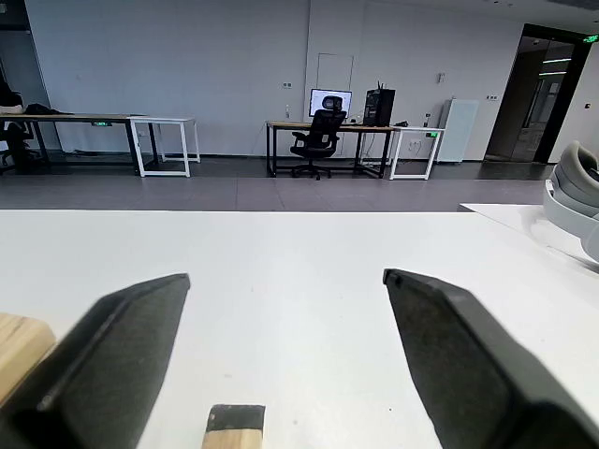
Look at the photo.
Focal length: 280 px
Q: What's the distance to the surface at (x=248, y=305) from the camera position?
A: 21.4 centimeters
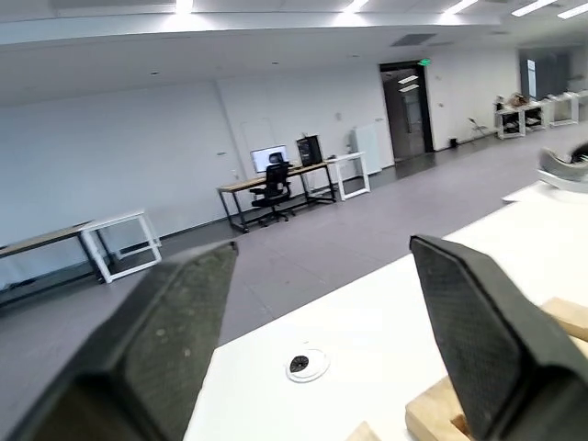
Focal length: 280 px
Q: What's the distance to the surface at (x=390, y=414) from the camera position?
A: 26.9 centimeters
